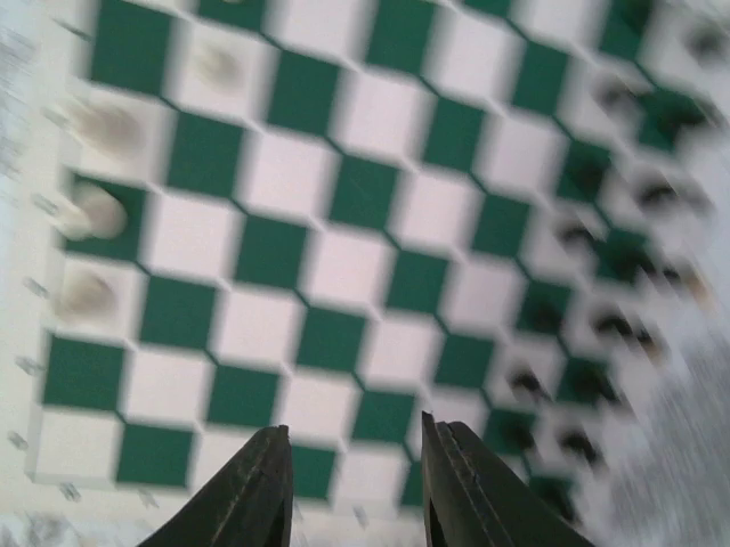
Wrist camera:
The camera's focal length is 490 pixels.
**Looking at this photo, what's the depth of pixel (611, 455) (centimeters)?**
I'd say 29.7 cm.

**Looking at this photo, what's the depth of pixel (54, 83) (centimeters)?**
I'd say 20.1 cm.

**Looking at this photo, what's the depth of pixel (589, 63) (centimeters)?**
I'd say 24.5 cm.

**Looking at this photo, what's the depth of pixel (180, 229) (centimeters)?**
I'd say 22.2 cm.

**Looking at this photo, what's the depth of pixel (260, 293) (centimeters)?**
I'd say 23.5 cm.

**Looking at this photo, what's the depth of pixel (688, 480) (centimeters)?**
I'd say 31.4 cm.

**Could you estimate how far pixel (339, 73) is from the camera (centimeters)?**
I'd estimate 22.2 cm.

